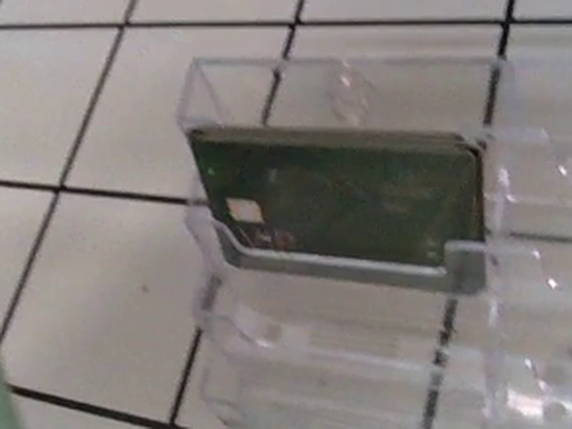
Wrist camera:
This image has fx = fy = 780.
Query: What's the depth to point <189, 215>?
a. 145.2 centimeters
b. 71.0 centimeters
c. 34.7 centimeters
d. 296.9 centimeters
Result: c. 34.7 centimeters
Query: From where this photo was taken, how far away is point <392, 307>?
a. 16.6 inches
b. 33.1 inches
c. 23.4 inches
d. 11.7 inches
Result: d. 11.7 inches
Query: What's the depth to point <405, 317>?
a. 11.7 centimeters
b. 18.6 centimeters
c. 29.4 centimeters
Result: c. 29.4 centimeters
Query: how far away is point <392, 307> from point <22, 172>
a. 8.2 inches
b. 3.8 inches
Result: a. 8.2 inches
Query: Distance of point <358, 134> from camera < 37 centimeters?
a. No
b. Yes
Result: b. Yes
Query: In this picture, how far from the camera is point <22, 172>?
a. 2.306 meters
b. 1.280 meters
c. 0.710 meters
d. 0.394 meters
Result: d. 0.394 meters
